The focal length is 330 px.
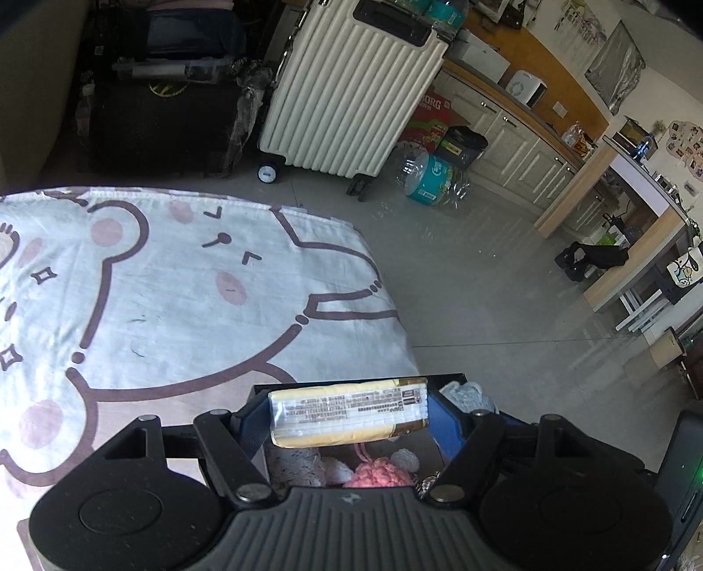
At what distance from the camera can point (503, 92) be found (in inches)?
44.02

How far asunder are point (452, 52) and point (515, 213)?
95.7cm

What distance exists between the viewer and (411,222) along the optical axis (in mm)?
958

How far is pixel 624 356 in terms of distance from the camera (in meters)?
1.300

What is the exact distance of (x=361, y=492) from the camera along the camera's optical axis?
0.062 meters

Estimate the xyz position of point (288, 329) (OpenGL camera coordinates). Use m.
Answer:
(-0.063, -0.008, -0.331)

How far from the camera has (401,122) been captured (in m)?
0.736

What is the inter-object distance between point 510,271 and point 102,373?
1.203 meters

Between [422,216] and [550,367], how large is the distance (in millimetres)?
626

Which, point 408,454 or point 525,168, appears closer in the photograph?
point 408,454

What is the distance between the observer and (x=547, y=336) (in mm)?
945

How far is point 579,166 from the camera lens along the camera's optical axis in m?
1.575

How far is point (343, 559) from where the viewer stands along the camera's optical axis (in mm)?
44

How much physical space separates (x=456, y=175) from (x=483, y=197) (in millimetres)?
605

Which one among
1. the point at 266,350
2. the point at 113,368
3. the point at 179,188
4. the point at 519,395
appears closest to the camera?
the point at 113,368

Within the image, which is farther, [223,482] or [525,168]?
[525,168]

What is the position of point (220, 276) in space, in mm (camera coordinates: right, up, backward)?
(-141, 49, -335)

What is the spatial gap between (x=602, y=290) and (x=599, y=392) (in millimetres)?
693

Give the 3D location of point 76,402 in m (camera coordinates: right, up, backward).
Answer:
(-0.224, -0.066, -0.193)

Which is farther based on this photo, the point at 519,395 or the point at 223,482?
the point at 519,395

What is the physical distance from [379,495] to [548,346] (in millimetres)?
1065

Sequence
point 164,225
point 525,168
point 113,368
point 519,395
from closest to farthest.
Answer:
point 113,368 → point 164,225 → point 519,395 → point 525,168

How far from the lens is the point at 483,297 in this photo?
2.918 feet
